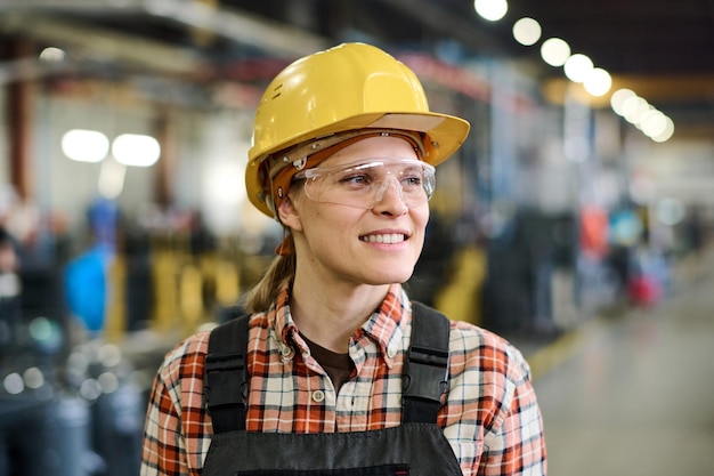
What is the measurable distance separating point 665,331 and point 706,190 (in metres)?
29.4

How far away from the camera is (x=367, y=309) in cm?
159

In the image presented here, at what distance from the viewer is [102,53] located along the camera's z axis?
681 inches

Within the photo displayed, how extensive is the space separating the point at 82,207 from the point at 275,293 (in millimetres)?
18724

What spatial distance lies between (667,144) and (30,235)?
118 feet

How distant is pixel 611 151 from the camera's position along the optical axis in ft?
82.1

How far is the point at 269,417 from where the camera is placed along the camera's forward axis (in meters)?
1.49

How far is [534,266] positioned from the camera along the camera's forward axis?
10195 millimetres

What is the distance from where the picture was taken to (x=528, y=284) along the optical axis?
33.8 ft

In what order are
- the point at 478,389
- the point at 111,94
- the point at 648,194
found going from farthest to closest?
the point at 648,194 → the point at 111,94 → the point at 478,389

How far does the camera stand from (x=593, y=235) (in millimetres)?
13195

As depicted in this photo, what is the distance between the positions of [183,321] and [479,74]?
680 centimetres

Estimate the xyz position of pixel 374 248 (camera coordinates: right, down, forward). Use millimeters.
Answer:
(30, 17, 1482)

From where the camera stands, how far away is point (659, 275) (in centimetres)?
1761

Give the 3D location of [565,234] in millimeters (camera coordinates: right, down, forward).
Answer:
(2647, -44, 11242)

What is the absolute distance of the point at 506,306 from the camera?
1010 cm

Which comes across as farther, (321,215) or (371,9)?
(371,9)

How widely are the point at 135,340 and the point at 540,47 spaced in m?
5.96

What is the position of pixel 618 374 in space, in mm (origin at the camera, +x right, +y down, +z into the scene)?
(2614, 1367, 8828)

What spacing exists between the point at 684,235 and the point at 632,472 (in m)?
25.8

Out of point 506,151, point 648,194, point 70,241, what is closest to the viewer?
point 70,241

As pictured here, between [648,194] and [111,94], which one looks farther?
[648,194]

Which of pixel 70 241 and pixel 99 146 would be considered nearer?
pixel 70 241
